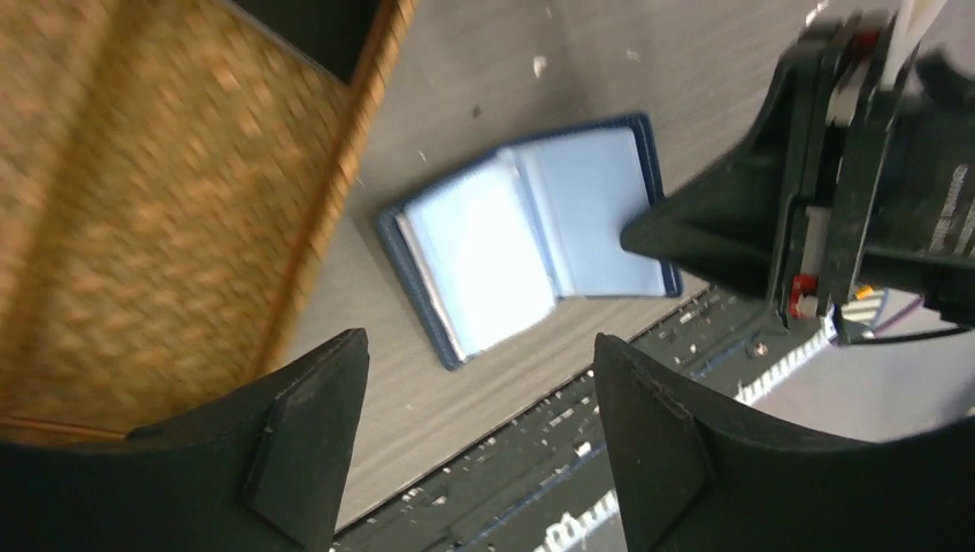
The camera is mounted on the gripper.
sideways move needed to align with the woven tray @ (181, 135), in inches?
4.9 inches to the left
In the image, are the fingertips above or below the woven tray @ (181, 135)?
Below
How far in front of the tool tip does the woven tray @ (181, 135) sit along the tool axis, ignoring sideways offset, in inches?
About 3.8 inches
